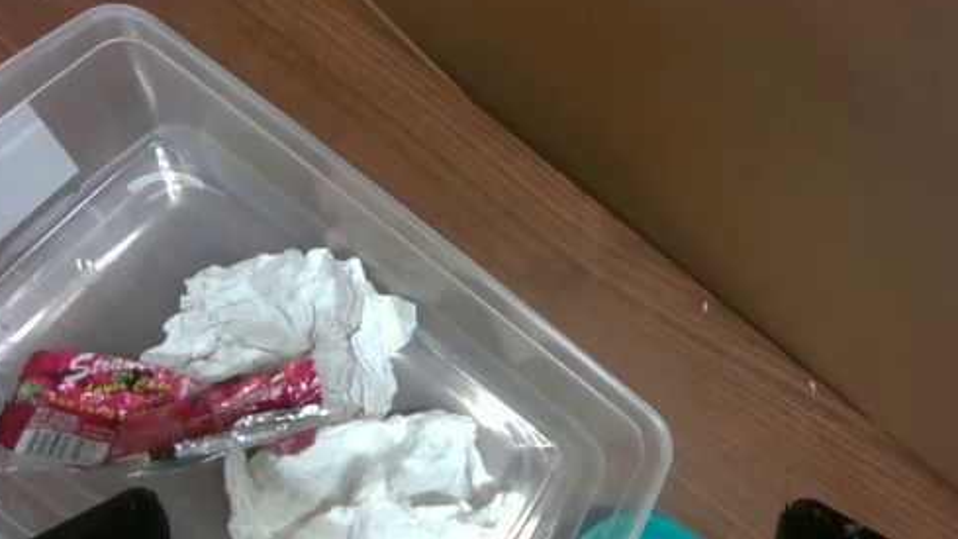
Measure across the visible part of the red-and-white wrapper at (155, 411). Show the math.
Actual span ≈ 12.3 cm
Opposite edges: (6, 405), (301, 418)
Span in pixels = √((301 − 6)² + (418 − 405)²) = 295 px
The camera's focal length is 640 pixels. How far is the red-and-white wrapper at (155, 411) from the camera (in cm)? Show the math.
Depth = focal length × actual span ÷ span in pixels = 640 × 12.3 ÷ 295 = 26.7 cm
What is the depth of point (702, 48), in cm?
30.1
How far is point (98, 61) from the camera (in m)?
0.276
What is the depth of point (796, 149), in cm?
31.3
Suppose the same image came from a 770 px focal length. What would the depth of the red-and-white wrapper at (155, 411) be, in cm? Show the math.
Depth = focal length × actual span ÷ span in pixels = 770 × 12.3 ÷ 295 = 32.1 cm
